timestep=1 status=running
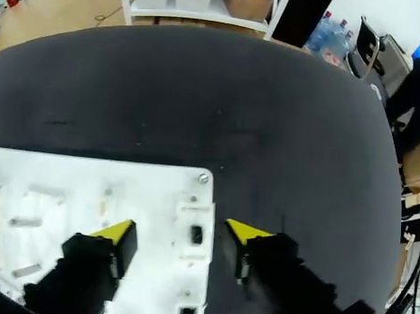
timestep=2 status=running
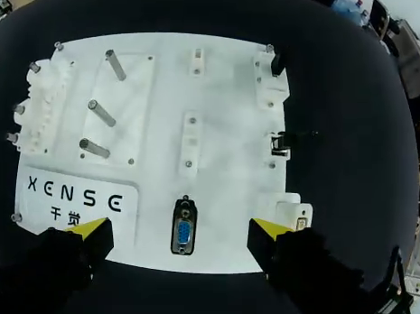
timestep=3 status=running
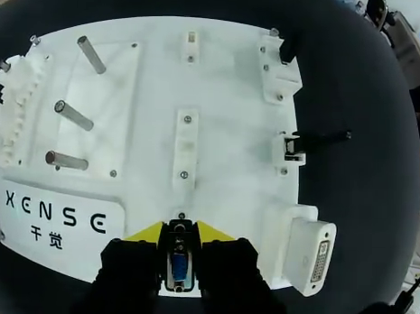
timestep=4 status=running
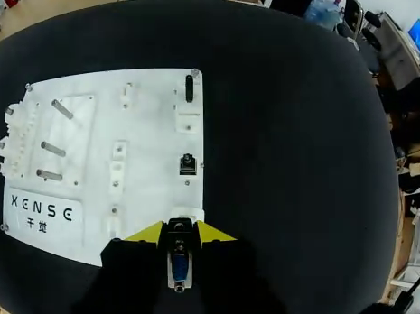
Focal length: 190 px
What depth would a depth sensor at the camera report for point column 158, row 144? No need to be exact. ~206 millimeters.
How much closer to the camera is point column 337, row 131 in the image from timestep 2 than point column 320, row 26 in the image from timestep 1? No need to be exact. 928 millimeters.
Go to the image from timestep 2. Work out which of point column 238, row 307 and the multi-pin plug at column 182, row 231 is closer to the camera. The multi-pin plug at column 182, row 231.
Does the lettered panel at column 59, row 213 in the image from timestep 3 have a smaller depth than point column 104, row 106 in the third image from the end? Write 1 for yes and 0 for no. 1
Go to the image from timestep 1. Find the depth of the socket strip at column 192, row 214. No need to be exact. ~145 millimeters.
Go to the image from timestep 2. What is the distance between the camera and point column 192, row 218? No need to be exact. ~119 millimeters.
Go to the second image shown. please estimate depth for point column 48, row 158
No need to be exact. ~150 millimeters.
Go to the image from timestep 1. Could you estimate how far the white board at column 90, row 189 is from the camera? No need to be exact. ~153 millimeters.
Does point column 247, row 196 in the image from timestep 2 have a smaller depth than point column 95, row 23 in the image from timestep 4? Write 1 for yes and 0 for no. 1
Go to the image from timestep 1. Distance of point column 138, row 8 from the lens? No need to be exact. ~1012 millimeters.
